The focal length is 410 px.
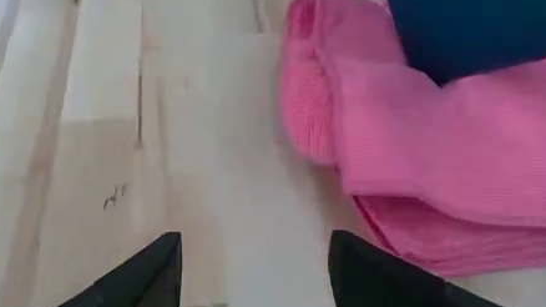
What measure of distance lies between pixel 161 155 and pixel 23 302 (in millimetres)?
94

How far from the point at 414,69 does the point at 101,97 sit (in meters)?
0.170

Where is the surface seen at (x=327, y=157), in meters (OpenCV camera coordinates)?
(0.023, 0.002, 0.179)

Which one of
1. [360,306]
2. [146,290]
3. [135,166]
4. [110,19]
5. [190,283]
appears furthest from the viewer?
[110,19]

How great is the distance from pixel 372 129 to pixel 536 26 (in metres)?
0.072

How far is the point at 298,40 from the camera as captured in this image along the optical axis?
22.8 centimetres

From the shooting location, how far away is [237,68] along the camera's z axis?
0.802ft

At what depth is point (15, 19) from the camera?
0.261 meters

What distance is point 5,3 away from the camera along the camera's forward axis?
0.270m

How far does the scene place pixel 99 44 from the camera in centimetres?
25.1

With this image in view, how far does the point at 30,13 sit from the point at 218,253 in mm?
218

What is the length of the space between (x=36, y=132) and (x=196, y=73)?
3.81 inches

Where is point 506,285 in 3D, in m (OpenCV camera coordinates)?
(0.098, 0.056, 0.181)

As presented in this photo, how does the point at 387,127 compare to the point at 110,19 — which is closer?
the point at 387,127

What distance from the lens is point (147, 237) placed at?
0.597 ft

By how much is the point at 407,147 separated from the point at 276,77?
3.49 inches

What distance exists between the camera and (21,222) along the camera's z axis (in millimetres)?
181

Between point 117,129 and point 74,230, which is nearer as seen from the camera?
point 74,230

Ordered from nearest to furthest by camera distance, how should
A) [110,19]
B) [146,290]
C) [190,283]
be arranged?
[146,290]
[190,283]
[110,19]

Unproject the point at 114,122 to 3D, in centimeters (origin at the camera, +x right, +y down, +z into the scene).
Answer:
(-8.8, -1.7, 21.7)

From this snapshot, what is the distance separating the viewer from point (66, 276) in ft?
0.554

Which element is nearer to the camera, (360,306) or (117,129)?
(360,306)

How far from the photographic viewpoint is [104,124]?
0.710 feet
